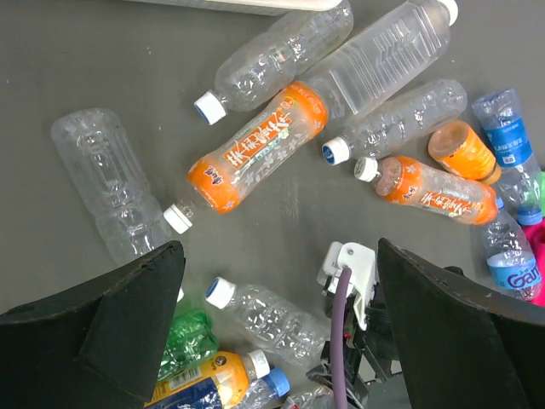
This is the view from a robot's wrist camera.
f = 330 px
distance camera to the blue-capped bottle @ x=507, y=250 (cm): 50.7
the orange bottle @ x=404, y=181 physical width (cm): 5.4
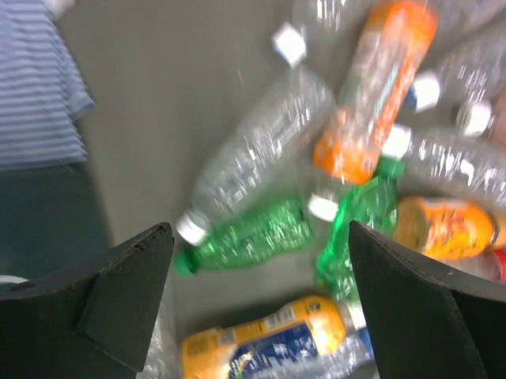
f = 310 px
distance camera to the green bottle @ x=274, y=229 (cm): 31.5
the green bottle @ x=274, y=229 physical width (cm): 5.2
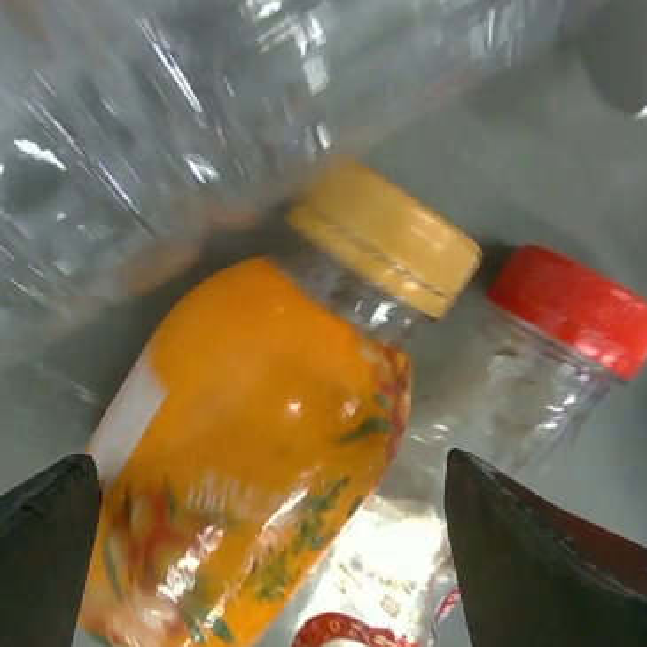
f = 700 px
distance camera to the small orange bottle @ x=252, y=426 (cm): 13.4
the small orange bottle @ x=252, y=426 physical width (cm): 5.5
